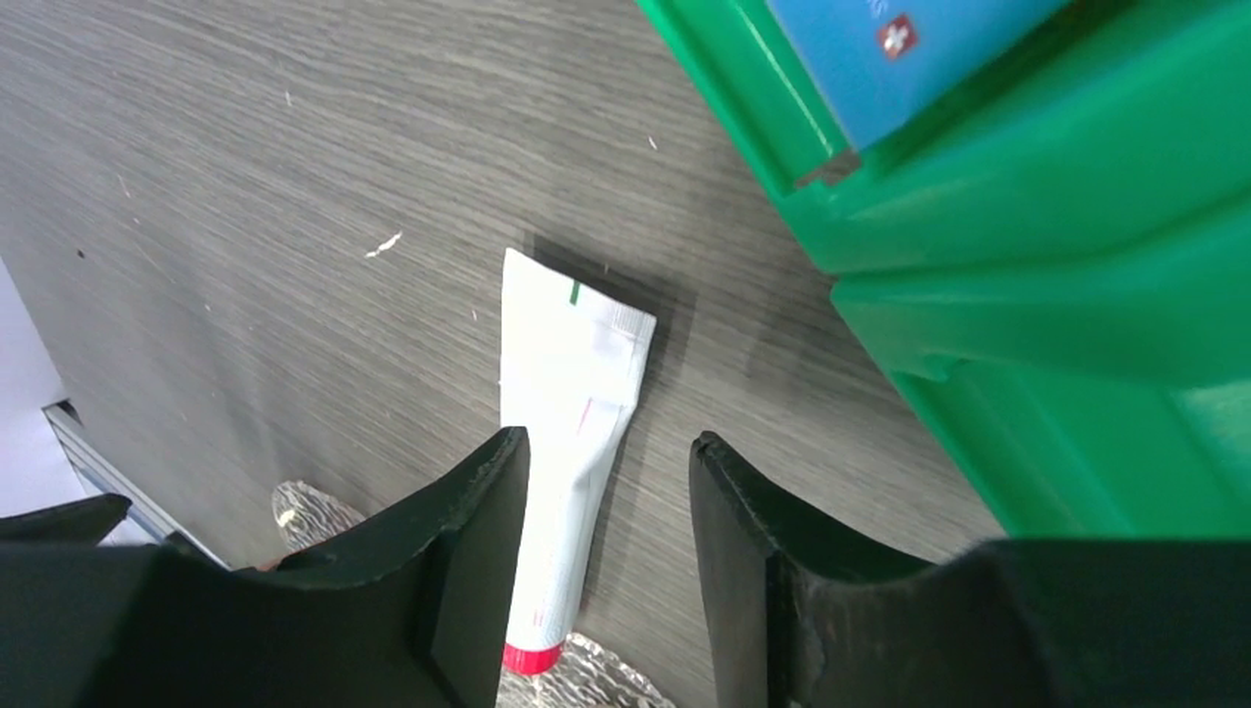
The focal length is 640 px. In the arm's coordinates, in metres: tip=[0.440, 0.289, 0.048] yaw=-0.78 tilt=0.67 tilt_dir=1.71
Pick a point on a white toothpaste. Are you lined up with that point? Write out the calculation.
White toothpaste: at (576, 338)
Where the gripper would land if it went straight down: (670, 380)
Gap right in the picture ≈ -0.020 m
Gap up in the picture ≈ 0.014 m
Picture right, in the arm's axes = (cos(yaw), sin(yaw)) = (cos(-0.78), sin(-0.78)) = (0.711, -0.703)
Picture up, in the arm's axes = (-sin(yaw), cos(yaw)) = (0.703, 0.711)
Move = gap right × picture right + gap up × picture up = -0.020 × (0.711, -0.703) + 0.014 × (0.703, 0.711) = (-0.004, 0.024) m
New position = tip + move = (0.440, 0.289) + (-0.004, 0.024) = (0.436, 0.313) m
Distance to move = √((-0.004)² + 0.024²) = 0.024 m
Lined up (within 0.02 m)? 0.024 ≥ 0.02, so no
